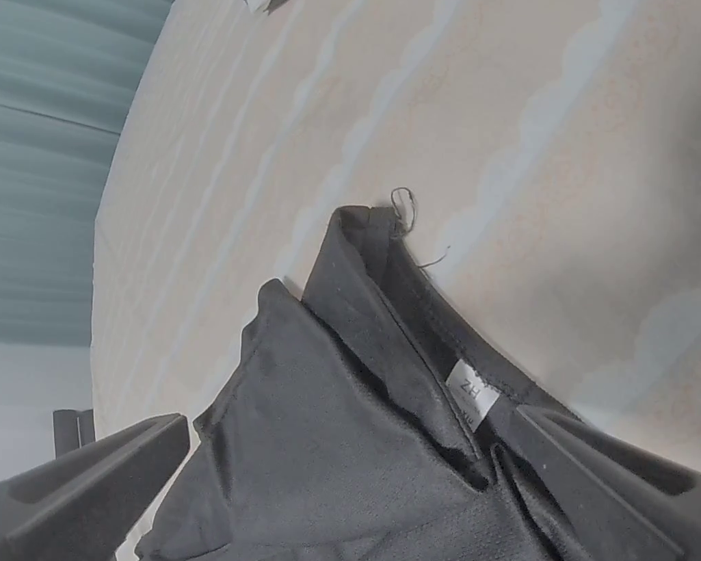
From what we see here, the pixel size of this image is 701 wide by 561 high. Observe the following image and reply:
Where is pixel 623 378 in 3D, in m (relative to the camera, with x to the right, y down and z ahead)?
(0.082, 0.031, 0.090)

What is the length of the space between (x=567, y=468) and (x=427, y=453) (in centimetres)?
6.1

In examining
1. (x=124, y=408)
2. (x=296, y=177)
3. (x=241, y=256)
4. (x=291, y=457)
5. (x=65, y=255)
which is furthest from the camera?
(x=65, y=255)

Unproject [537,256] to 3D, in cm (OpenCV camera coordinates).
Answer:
(6.4, -0.7, 11.2)

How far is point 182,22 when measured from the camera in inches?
24.40

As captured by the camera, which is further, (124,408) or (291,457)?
(124,408)

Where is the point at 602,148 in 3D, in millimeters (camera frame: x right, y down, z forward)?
(83, -41, 96)

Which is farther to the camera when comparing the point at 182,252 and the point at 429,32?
the point at 182,252

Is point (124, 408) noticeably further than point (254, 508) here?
Yes

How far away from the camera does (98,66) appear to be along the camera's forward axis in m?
1.048

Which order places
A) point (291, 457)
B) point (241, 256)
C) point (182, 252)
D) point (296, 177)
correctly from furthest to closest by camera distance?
point (182, 252) > point (241, 256) > point (296, 177) > point (291, 457)

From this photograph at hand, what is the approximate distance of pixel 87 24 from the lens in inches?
35.91

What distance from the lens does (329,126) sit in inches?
7.56

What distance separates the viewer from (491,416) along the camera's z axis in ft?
0.384

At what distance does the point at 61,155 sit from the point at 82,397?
5.115 feet

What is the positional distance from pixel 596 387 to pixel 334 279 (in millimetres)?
108

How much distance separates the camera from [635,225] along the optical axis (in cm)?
9.0

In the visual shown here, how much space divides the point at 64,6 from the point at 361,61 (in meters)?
1.495

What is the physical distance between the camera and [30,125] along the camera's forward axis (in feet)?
3.535

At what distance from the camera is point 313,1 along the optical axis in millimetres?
220

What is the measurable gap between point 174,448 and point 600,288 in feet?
0.428

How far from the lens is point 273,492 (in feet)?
0.610

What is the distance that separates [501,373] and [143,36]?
1.587 meters
